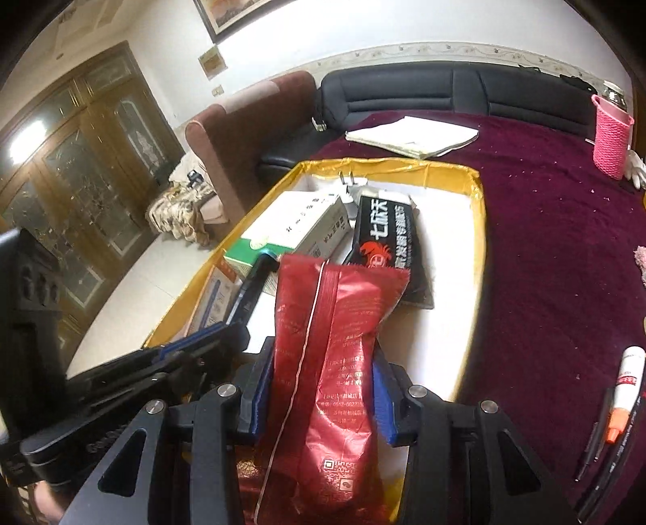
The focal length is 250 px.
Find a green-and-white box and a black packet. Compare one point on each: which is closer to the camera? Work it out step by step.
Green-and-white box: at (308, 223), depth ≈ 20.7 cm
Black packet: at (384, 239), depth ≈ 17.6 cm
Comparison: 17.6 < 20.7
Closer: black packet
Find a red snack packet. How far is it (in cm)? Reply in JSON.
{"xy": [317, 449], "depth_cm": 8.8}
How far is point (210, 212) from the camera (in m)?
1.486
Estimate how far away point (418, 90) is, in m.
0.966
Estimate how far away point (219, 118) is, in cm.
94.7
